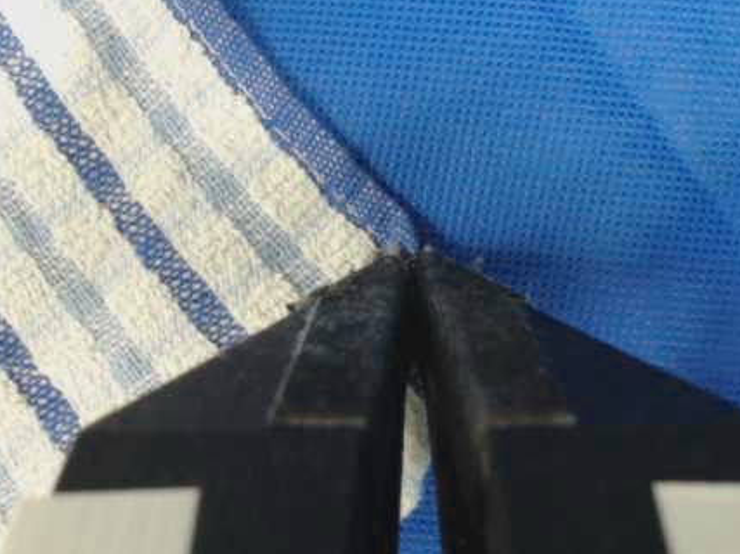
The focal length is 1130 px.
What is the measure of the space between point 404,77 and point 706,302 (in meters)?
0.050

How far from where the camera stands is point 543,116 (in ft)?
0.484

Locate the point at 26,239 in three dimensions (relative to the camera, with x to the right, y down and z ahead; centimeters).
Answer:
(-5.1, -0.6, 16.7)

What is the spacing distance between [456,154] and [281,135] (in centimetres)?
3.0

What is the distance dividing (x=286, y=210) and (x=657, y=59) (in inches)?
2.23

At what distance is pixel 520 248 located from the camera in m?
0.149

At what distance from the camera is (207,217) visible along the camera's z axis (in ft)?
0.546

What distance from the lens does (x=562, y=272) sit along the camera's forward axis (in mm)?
149

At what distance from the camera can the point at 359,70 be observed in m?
0.148

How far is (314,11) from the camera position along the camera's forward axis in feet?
0.486

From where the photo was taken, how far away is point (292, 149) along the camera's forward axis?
0.166 m

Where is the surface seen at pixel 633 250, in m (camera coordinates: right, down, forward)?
(0.035, -0.004, 0.148)

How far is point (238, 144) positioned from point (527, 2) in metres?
0.047

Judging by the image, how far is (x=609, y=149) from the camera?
14.7cm

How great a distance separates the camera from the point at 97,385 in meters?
0.169

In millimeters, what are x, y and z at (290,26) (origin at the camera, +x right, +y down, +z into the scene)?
(-11, -35, 156)

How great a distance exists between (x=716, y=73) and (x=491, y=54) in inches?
1.16
